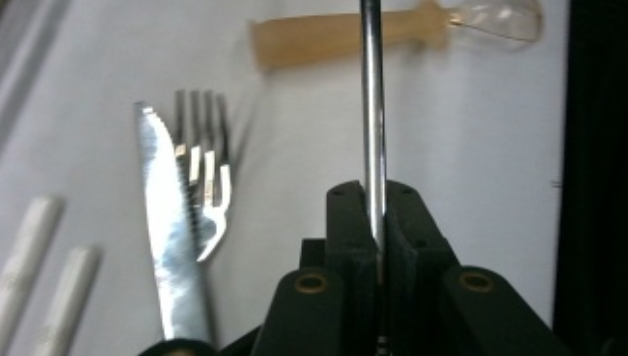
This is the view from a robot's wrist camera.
[INFO] point [246, 93] observed depth: 17.7 centimetres.
[INFO] point [310, 84] depth from viewpoint: 17.7 centimetres.
[INFO] point [192, 60] depth (from camera): 18.2 centimetres.
[INFO] larger camera distance point [140, 339] or point [60, 124]: Point [60, 124].
[INFO] point [254, 264] z-depth: 15.6 centimetres.
